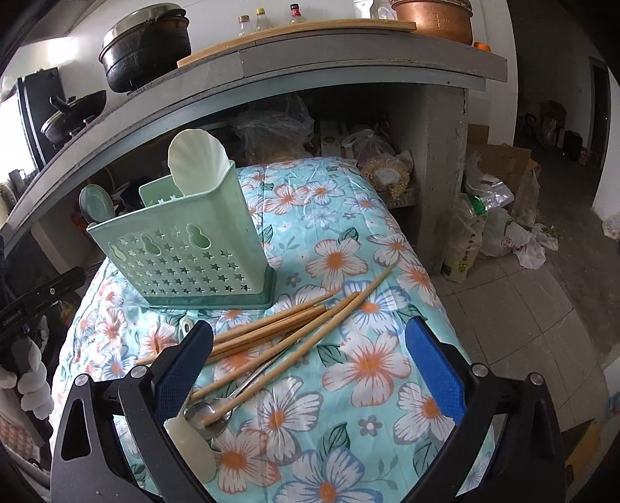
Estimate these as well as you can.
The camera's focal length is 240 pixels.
more remote of the surface at (158, 129) and the surface at (206, 372): surface at (158, 129)
more remote of the surface at (437, 261) and the surface at (299, 439): surface at (437, 261)
more remote of the surface at (416, 402) and the surface at (343, 245): surface at (343, 245)
point-to-point distance the surface at (299, 439)–the surface at (158, 129) (centimeters): 59.7
camera range to the surface at (181, 204) (centimeters): 15.9
